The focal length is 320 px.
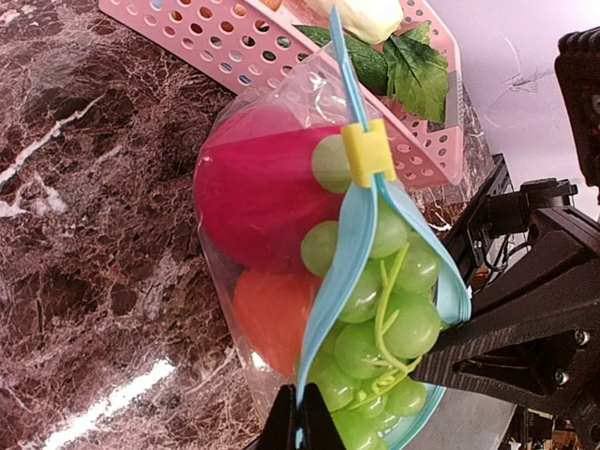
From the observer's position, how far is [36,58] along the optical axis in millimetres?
133

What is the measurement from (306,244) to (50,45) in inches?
7.80

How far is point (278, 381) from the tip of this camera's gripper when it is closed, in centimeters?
12.0

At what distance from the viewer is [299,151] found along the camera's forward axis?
107 mm

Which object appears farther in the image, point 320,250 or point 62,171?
point 62,171

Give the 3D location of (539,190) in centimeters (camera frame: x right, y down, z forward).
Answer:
(32.8, -4.7, 33.7)

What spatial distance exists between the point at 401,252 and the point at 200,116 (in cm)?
16.4

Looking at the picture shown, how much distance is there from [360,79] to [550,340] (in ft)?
0.788

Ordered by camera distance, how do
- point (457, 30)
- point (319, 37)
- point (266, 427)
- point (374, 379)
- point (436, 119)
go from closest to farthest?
point (266, 427)
point (374, 379)
point (319, 37)
point (436, 119)
point (457, 30)

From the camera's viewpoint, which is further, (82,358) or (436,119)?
(436,119)

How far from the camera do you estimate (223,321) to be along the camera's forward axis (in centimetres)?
18.8

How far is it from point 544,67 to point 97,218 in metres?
0.695

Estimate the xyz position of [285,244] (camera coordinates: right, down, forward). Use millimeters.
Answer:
(-2, 6, 115)

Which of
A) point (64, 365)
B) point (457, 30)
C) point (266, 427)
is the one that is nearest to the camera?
point (266, 427)

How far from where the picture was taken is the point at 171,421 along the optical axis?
0.158 meters

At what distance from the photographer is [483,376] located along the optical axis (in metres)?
0.094

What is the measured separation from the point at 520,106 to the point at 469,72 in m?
0.123

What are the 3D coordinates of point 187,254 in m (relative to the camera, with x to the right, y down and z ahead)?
(-0.061, 0.017, 0.181)

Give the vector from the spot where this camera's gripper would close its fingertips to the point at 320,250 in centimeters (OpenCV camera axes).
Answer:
(0.6, -4.6, 0.7)

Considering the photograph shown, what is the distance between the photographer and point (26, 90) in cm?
13.1

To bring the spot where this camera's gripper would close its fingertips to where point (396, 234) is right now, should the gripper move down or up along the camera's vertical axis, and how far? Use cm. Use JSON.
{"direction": "up", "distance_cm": 5.2}

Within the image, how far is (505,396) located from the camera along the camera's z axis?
0.093 m

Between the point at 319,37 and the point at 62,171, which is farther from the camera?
the point at 319,37

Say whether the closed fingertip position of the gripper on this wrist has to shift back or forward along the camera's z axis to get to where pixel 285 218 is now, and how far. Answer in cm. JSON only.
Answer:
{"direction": "forward", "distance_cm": 2.0}

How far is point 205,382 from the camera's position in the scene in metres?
0.175

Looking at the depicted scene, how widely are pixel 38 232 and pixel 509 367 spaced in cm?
22.8

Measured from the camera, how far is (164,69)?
18.4 cm
